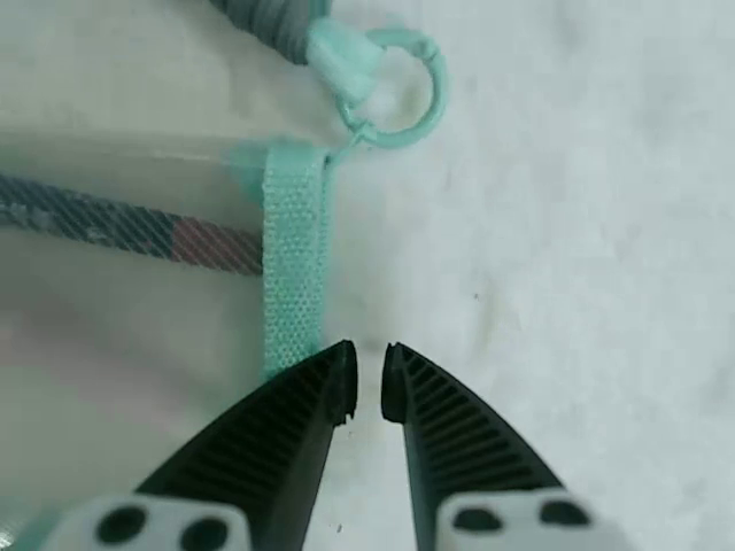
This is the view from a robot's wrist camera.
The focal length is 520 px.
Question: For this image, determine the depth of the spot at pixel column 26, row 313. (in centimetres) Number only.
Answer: 14.9

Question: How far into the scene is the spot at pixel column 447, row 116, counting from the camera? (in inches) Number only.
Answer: 5.8

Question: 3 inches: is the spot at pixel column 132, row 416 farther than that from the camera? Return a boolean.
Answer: true

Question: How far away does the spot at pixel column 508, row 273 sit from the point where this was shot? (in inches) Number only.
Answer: 6.3

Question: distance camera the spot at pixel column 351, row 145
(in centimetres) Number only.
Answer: 14.4

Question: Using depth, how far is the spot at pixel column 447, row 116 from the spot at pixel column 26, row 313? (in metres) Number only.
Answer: 0.133

